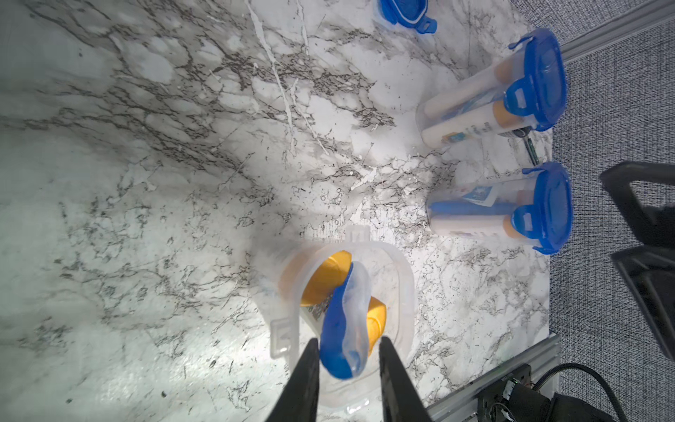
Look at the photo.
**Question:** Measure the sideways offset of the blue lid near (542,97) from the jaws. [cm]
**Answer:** 18.7 centimeters right

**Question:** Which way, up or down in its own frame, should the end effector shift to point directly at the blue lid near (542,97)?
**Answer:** up

